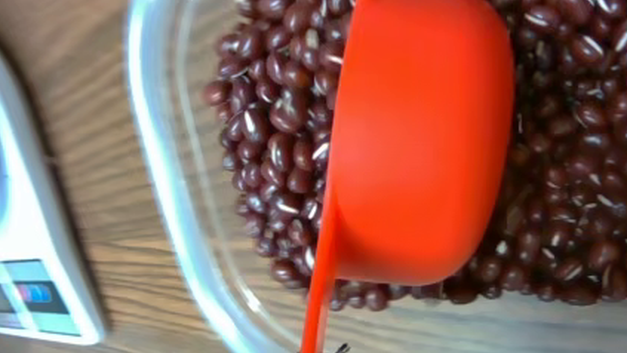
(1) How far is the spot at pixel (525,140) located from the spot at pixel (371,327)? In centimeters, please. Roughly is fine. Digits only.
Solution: 11
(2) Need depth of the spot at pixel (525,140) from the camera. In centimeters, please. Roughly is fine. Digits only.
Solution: 11
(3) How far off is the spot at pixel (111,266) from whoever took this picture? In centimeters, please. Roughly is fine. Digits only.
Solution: 28
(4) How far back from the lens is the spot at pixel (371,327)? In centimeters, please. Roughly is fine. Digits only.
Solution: 19
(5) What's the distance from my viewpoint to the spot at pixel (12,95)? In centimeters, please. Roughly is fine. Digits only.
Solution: 27
